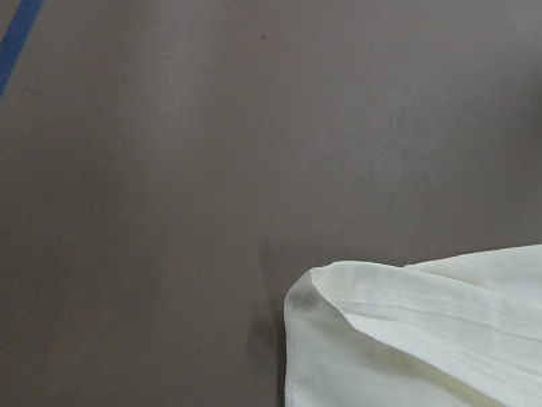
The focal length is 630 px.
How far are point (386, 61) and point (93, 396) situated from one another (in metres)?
0.24

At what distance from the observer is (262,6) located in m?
0.36

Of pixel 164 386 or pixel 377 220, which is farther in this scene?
pixel 377 220

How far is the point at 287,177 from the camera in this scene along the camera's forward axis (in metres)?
0.32

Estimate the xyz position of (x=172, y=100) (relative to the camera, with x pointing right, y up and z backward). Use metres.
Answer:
(-0.050, 0.053, -0.318)

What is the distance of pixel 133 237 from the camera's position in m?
0.28

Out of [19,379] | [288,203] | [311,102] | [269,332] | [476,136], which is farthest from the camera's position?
[476,136]

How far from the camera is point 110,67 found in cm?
31.5

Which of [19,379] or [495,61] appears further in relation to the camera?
[495,61]

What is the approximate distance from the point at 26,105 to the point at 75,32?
0.161 feet

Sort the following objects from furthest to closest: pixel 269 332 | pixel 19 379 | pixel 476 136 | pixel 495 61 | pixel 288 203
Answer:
1. pixel 495 61
2. pixel 476 136
3. pixel 288 203
4. pixel 269 332
5. pixel 19 379

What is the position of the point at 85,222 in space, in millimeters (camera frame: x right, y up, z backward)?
(-81, -8, -280)

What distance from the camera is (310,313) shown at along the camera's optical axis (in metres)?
0.29

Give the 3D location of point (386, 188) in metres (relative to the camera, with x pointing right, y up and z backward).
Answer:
(0.063, 0.008, -0.336)

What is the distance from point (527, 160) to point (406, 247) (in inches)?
4.41

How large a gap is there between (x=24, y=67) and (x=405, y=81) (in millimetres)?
211

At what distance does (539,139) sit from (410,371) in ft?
0.60

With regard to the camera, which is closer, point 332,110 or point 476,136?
point 332,110

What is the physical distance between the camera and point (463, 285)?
0.33 m

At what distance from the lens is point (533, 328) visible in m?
0.33

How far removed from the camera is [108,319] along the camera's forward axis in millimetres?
268

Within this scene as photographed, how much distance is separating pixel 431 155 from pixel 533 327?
0.11m

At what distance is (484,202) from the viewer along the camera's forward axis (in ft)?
1.16
